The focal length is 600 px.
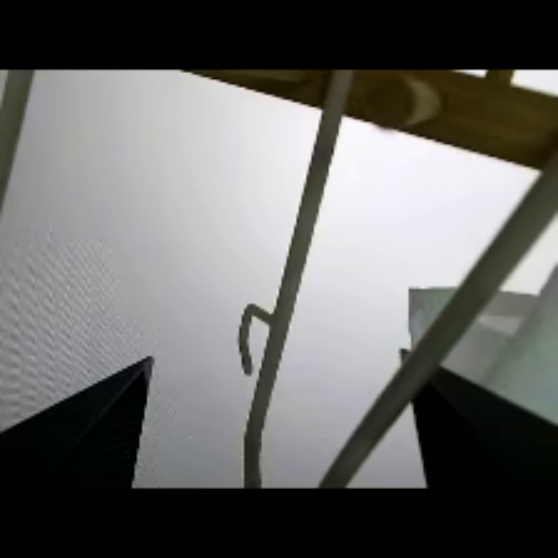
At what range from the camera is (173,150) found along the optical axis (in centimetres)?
22.8

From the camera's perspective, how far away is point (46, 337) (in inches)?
10.80

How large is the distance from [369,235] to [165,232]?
8.1 cm

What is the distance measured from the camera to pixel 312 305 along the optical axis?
0.748 feet

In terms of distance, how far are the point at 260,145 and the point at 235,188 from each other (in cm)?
1.8

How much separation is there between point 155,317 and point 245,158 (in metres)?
0.08

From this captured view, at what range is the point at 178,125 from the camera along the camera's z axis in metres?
0.23

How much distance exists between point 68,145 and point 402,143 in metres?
0.13

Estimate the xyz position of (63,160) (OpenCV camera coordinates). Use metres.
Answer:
(-0.081, -0.053, 0.246)

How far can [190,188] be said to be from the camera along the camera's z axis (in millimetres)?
230

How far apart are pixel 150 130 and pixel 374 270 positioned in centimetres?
10.0

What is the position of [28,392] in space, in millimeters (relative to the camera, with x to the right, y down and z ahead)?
(-112, 50, 287)

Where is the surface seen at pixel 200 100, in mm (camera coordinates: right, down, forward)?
(-22, -69, 219)

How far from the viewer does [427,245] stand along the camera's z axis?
0.21 m

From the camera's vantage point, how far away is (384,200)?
0.21 metres

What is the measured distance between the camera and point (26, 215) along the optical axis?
0.26 meters

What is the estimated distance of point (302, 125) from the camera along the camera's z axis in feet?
0.69

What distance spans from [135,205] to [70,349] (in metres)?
0.08
